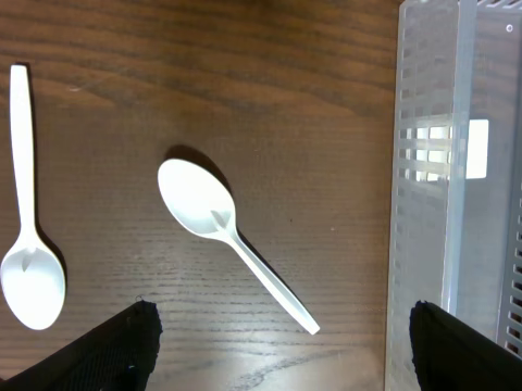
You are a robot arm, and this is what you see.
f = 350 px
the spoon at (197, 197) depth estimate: 235 millimeters
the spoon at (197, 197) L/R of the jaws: left
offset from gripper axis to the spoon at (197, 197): left: 55 millimeters, then down: 32 millimeters
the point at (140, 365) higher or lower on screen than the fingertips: lower
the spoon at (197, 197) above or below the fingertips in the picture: above
